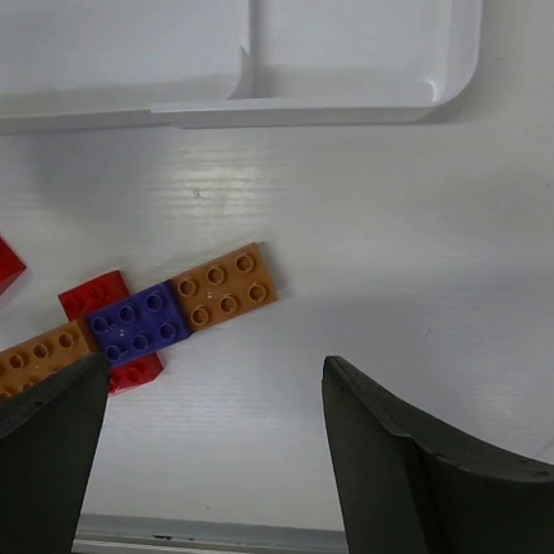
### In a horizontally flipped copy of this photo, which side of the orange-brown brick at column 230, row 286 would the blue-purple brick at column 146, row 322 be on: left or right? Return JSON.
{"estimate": "right"}

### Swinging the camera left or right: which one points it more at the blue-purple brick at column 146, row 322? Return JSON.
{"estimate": "left"}

